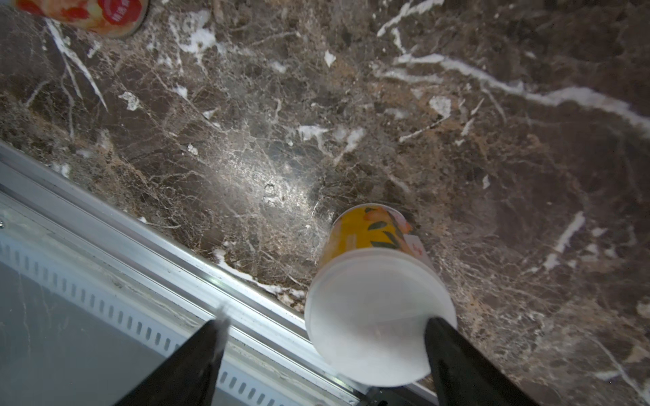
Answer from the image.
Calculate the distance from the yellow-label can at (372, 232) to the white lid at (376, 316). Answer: 3.6 centimetres
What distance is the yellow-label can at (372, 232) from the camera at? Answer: 11.5 centimetres
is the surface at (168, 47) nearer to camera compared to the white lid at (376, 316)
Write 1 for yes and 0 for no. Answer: 0
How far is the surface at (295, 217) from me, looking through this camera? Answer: 17.3 centimetres
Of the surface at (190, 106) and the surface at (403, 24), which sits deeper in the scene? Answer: the surface at (190, 106)
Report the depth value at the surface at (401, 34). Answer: 13.0 centimetres
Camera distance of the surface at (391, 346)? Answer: 10.0 centimetres
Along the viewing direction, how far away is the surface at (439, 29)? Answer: 12.6 centimetres
